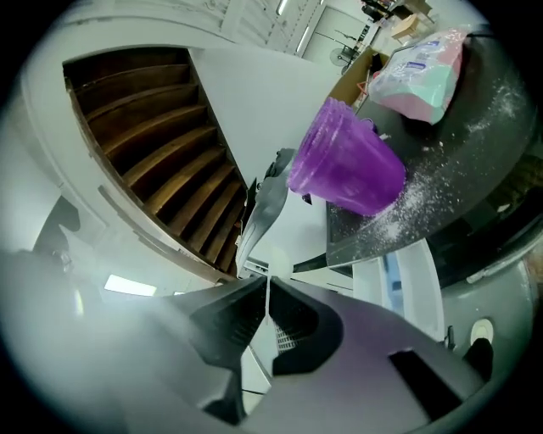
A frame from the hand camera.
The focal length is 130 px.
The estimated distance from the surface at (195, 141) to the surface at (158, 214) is 0.8 meters.
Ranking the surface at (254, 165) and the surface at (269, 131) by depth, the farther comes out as the surface at (254, 165).
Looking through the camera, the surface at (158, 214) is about 0.8 meters away.
